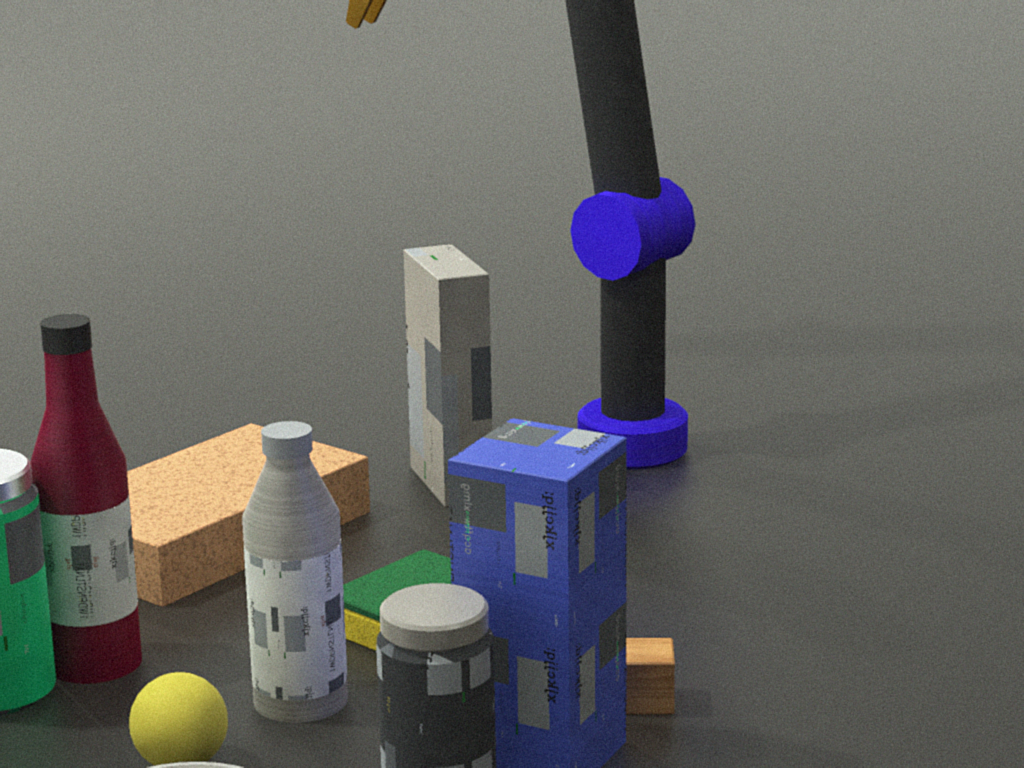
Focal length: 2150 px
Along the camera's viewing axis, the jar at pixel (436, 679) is 1.13 metres out.
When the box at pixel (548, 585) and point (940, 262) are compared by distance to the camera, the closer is the box at pixel (548, 585).
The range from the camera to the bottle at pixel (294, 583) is 1.28 metres.
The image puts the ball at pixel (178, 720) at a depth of 1.22 metres.
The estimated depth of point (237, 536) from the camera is 1.51 metres.
